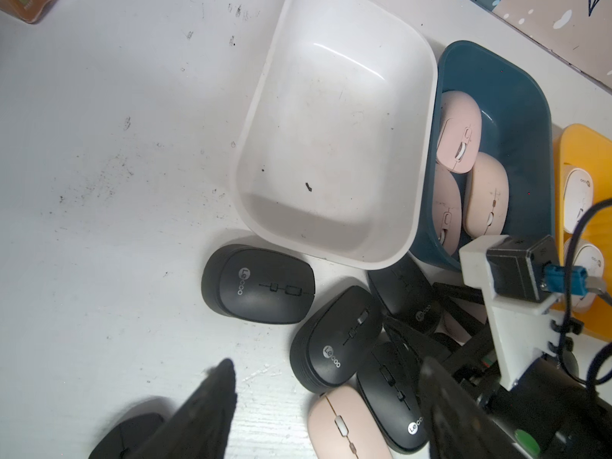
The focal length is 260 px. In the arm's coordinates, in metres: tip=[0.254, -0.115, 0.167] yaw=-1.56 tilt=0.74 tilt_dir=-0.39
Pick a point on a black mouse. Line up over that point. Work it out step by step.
Black mouse: at (334, 340)
Spot straight below the gripper: (273, 319)
Offset right in the picture ≈ 0.052 m
Offset up in the picture ≈ -0.018 m
Picture right, in the arm's axes = (cos(yaw), sin(yaw)) = (cos(-1.56), sin(-1.56)) = (0.011, -1.000)
Picture up, in the arm's axes = (-sin(yaw), cos(yaw)) = (1.000, 0.011)
Move = offset right × picture right + offset up × picture up = 0.052 × (0.011, -1.000) + (-0.018) × (1.000, 0.011) = (-0.017, -0.052) m
Goal = tip + move = (0.254, -0.115) + (-0.017, -0.052) = (0.237, -0.167) m
Distance to move = √((-0.017)² + (-0.052)²) = 0.055 m
Lined up before moving (within 0.02 m)? 0.055 ≥ 0.02, so no
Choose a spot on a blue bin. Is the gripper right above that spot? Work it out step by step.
Blue bin: at (474, 72)
Spot straight below the gripper: (273, 319)
Offset right in the picture ≈ 0.226 m
Offset up in the picture ≈ 0.262 m
Picture right, in the arm's axes = (cos(yaw), sin(yaw)) = (cos(-1.56), sin(-1.56)) = (0.011, -1.000)
Picture up, in the arm's axes = (-sin(yaw), cos(yaw)) = (1.000, 0.011)
Move = offset right × picture right + offset up × picture up = 0.226 × (0.011, -1.000) + 0.262 × (1.000, 0.011) = (0.264, -0.223) m
Goal = tip + move = (0.254, -0.115) + (0.264, -0.223) = (0.518, -0.338) m
Distance to move = √(0.264² + (-0.223)²) = 0.346 m
Lined up (within 0.02 m)? 0.346 ≥ 0.02, so no
